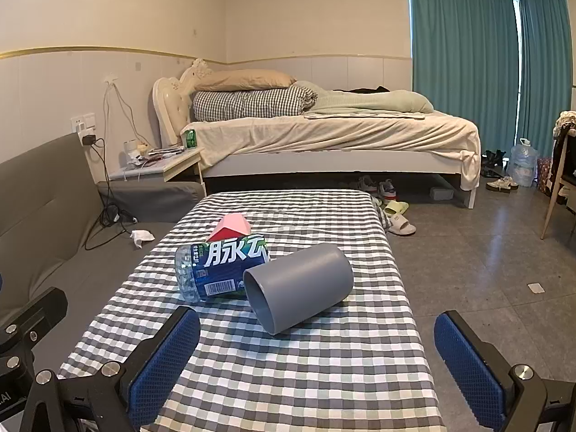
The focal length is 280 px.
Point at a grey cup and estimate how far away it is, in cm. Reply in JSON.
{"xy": [292, 287], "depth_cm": 25.5}
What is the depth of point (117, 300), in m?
0.307
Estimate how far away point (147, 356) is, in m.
0.070
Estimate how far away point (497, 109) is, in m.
2.847
